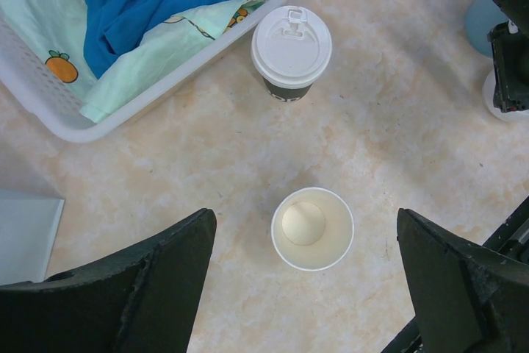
Question: the white lid seen at (292, 40), width
A rough figure will do.
Answer: around 9 cm

Question: Compute the depth of the basket seen at (43, 95) in camera coordinates. A rough figure will do.
Answer: around 33 cm

Question: If I'm looking through this camera, how far away is the white lid seen at (292, 40)? A rough figure will do.
Answer: around 34 cm

